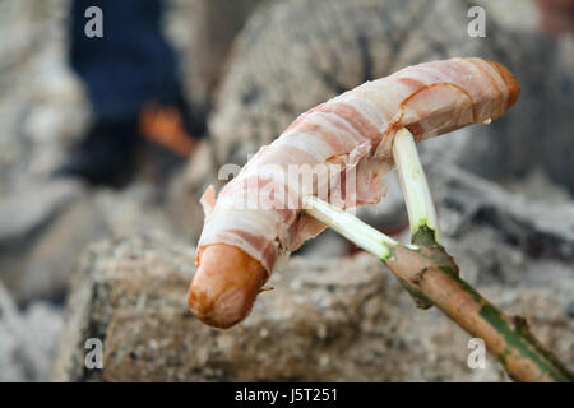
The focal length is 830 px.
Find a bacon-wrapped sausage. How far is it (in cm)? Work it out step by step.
Pixel: (345, 161)
Opposite edges: (189, 291), (480, 59)
Apparent span = √((480 − 189)² + (291 − 59)²) = 372 px
Physical span ≈ 13.0 cm
Distance = focal length × physical span ÷ apparent span = 830 × 13.0 ÷ 372 = 29.0 cm
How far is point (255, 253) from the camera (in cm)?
26.4
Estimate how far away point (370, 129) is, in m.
0.294
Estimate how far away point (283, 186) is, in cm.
27.7
